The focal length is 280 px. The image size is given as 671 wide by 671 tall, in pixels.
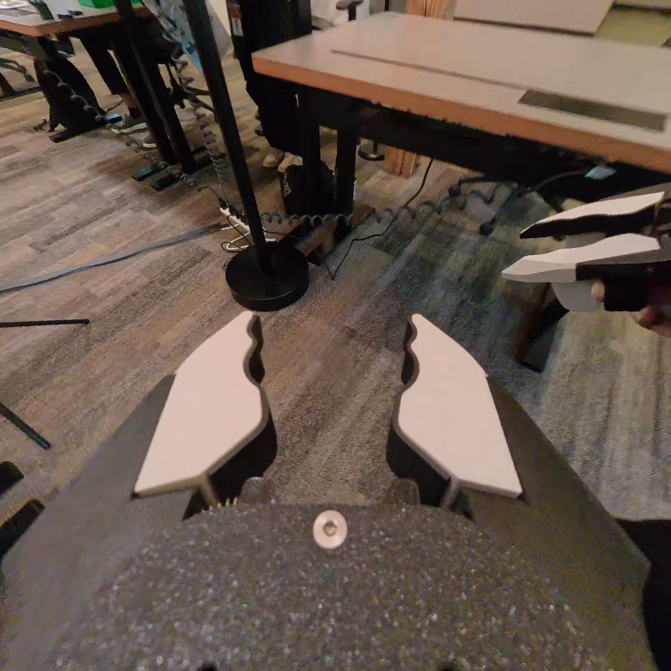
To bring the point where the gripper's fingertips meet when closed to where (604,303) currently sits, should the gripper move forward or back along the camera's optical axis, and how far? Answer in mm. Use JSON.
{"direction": "forward", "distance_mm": 63}

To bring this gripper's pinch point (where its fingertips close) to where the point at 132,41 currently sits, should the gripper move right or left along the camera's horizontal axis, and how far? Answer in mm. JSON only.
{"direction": "left", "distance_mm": 988}

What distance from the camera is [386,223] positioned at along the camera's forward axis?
1593 millimetres

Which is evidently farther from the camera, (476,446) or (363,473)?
(363,473)

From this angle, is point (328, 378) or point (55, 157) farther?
point (55, 157)

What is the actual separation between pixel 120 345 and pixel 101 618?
1.380 metres

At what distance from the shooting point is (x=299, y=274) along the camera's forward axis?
1.256 meters

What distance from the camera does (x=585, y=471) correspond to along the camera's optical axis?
0.888 metres

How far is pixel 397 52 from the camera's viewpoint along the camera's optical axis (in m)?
0.780

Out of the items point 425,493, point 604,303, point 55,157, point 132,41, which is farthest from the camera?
point 55,157

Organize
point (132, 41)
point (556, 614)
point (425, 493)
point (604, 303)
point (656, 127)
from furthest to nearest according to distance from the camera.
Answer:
1. point (132, 41)
2. point (656, 127)
3. point (604, 303)
4. point (425, 493)
5. point (556, 614)

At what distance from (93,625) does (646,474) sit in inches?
54.10

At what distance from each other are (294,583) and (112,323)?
4.900 ft

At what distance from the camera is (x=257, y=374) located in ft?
0.339

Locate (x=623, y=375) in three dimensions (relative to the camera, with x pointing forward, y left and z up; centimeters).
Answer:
(107.3, -110.0, -15.3)

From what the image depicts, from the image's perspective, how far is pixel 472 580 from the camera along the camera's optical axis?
0.143 ft

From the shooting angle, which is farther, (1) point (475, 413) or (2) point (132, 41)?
(2) point (132, 41)

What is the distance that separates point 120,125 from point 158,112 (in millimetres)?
843

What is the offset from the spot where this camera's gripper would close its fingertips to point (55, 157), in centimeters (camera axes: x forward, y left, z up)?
(188.0, 201.0, 127.0)

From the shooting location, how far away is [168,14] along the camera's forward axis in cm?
140.7

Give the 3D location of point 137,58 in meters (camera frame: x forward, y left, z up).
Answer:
(1.419, 0.996, 1.396)

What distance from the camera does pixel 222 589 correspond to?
0.138ft

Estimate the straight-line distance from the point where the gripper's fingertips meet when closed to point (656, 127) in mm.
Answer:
787

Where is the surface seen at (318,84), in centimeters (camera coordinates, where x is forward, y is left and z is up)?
(71.0, 4.4, 63.4)

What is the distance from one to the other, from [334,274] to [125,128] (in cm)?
232.8

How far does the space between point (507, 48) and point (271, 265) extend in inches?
40.39

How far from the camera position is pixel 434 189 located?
1786mm
